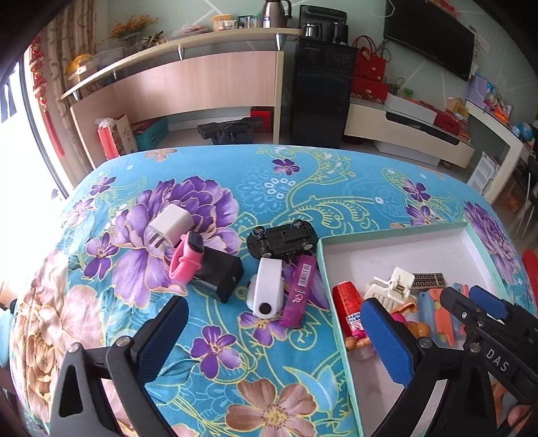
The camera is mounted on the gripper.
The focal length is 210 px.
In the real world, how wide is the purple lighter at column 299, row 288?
I'd estimate 2.0 cm.
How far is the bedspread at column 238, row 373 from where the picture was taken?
Around 14.8 cm.
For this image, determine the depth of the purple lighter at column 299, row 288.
Depth: 19.4 cm.
